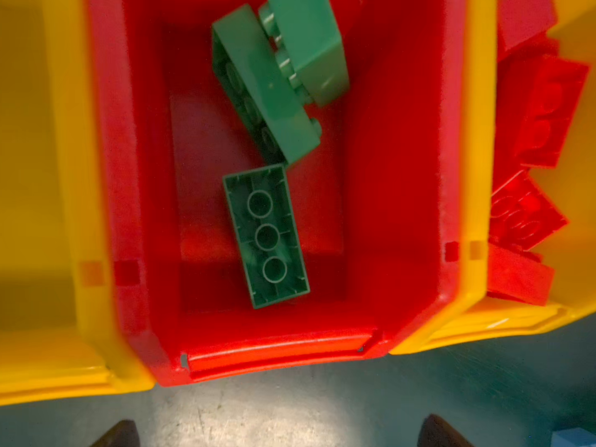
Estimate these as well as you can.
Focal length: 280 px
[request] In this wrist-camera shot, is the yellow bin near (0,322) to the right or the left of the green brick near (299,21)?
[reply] left
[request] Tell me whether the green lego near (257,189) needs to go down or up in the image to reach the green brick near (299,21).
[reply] up
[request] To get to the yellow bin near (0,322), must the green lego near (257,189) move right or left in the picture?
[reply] left
